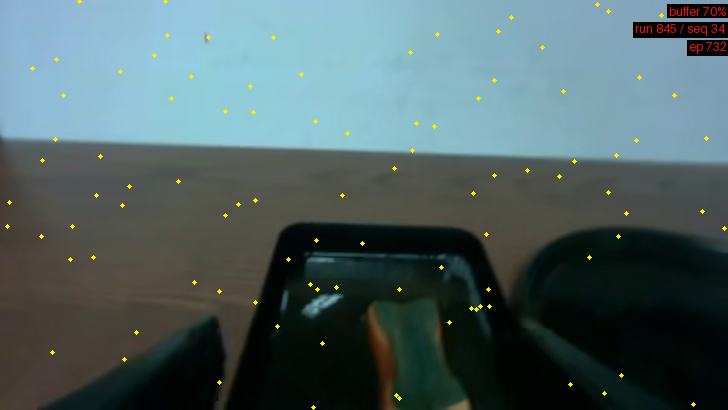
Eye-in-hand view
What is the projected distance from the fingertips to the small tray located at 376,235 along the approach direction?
23.9 cm.
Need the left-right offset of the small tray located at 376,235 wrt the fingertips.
0.9 cm right.
